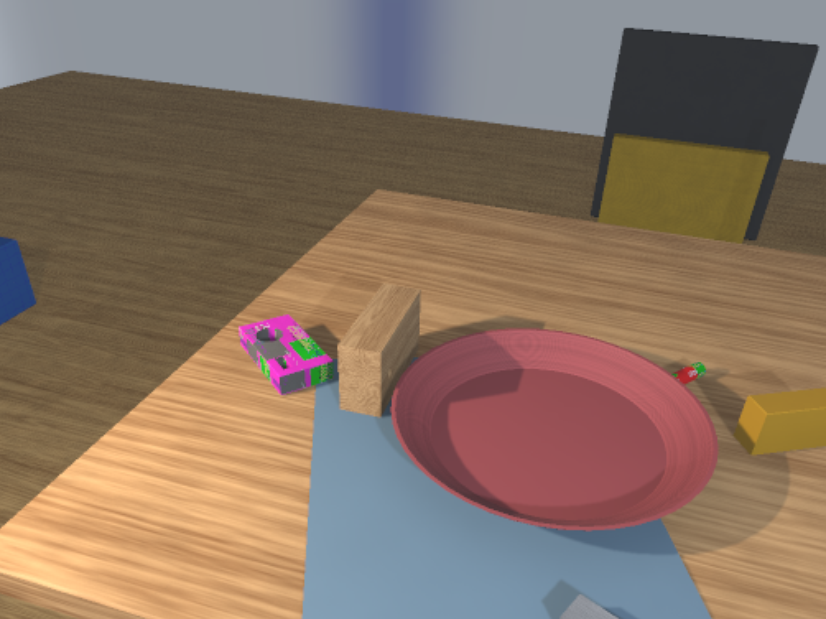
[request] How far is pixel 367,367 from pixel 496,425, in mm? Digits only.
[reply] 117
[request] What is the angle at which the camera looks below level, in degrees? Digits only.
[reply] 29
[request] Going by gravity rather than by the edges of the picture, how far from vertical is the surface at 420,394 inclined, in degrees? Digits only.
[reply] 51
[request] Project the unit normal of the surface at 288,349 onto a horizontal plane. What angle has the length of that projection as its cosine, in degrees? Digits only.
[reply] 88
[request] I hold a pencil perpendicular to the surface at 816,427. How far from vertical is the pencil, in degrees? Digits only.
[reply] 90
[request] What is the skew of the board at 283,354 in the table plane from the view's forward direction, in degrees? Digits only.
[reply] 33
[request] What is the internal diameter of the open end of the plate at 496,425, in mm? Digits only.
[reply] 251
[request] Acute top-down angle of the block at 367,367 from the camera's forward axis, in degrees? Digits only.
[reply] 16
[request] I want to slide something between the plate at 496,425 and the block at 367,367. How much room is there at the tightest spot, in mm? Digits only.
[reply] 9
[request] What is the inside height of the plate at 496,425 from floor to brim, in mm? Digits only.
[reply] 25
